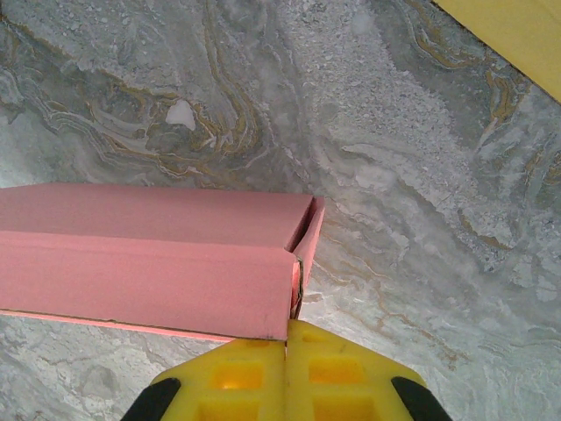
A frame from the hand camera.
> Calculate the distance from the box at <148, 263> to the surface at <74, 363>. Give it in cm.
That's roughly 23.7 centimetres.
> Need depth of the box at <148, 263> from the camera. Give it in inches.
Depth: 4.0 inches.
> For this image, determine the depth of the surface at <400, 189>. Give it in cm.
Approximately 21.4 centimetres.
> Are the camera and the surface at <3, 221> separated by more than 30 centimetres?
No
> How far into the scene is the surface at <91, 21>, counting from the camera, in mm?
Its depth is about 230 millimetres.
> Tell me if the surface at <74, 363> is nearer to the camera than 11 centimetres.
No
